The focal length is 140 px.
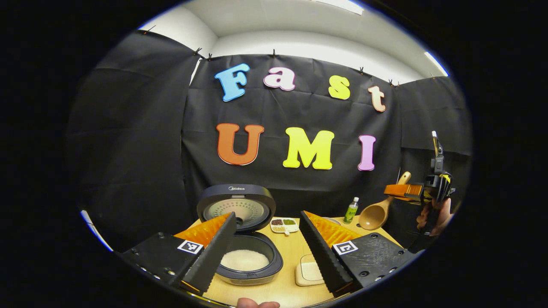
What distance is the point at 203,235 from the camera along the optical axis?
8.3 cm

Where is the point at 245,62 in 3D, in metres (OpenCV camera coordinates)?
(-0.220, -0.817, 0.806)

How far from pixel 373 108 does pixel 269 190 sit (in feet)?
3.372

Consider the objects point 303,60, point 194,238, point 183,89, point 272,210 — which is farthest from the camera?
point 303,60

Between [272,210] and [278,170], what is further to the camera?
[278,170]

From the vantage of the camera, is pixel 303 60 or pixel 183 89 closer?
pixel 183 89

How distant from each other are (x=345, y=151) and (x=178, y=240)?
974 mm

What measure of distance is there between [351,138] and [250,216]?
83.8cm

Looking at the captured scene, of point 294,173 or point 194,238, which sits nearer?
point 194,238

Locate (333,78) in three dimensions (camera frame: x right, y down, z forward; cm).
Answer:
(44.9, -65.4, 79.9)

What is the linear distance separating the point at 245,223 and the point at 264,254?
0.169m

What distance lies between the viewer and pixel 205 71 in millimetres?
785

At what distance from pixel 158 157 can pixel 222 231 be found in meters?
0.843

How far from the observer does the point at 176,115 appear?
2.339ft

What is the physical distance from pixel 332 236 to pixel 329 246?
1.4 centimetres

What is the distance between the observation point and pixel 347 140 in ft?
2.765

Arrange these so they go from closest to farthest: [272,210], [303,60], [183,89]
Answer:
[272,210], [183,89], [303,60]

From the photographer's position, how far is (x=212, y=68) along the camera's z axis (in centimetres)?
79.3

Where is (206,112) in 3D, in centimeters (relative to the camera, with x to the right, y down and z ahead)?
(-46.1, -34.0, 82.5)

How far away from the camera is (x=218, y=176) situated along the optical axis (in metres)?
0.863

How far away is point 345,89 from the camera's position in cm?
80.6

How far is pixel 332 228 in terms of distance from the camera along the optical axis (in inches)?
3.86

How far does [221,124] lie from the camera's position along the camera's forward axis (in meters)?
0.843
